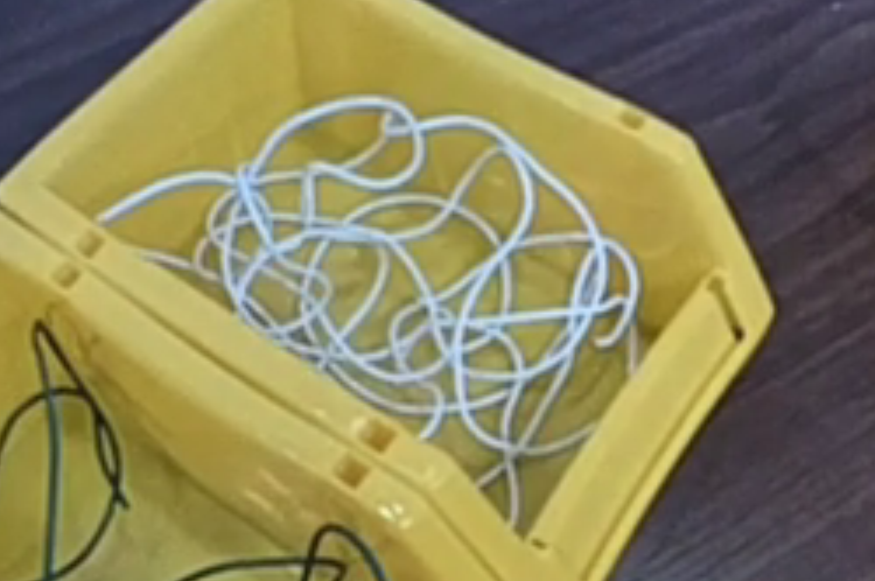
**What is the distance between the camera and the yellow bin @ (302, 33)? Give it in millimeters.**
347

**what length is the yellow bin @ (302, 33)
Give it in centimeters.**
18.2

